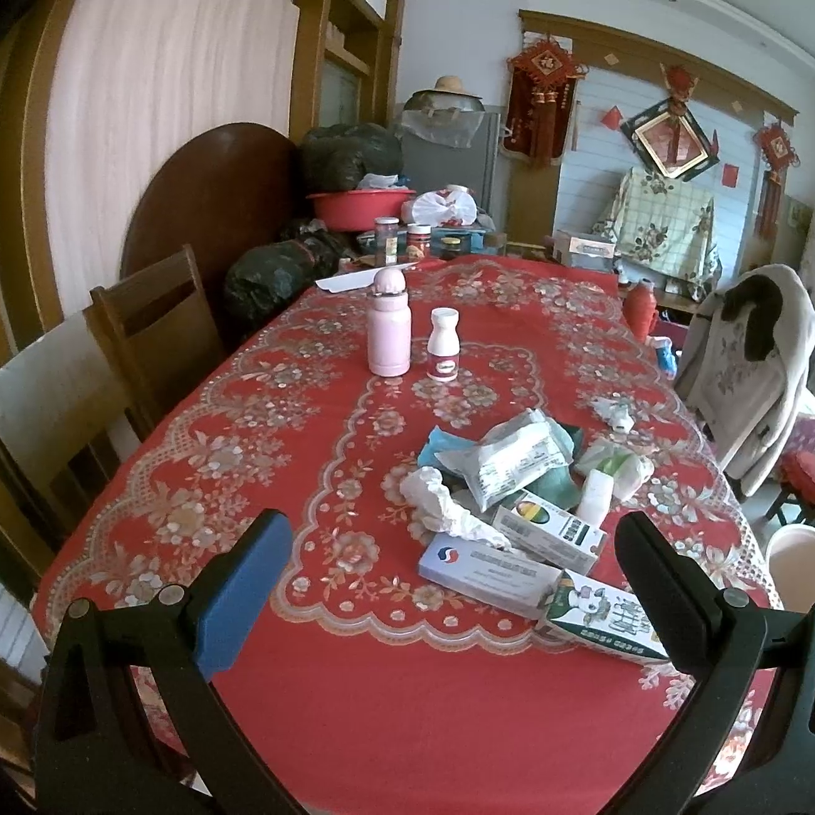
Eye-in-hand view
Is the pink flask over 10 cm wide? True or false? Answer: false
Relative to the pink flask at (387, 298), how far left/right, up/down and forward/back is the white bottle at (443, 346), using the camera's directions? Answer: right 7.9 cm, then down 6.4 cm, then forward 3.7 cm
